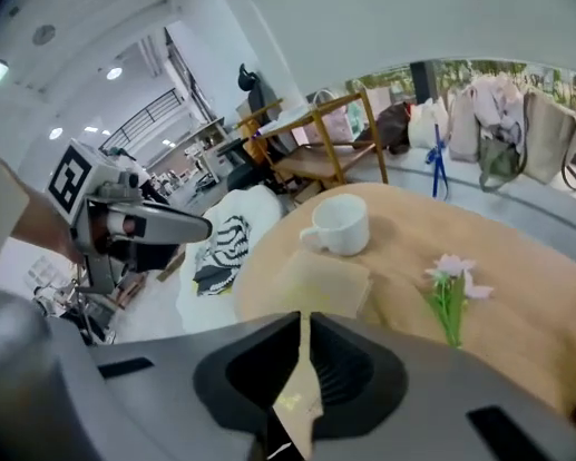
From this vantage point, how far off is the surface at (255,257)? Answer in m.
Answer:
Roughly 0.457 metres from the viewpoint.
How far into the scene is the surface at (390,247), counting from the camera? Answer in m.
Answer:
Maybe 0.285 metres.
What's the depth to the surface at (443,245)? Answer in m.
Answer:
0.228 metres.
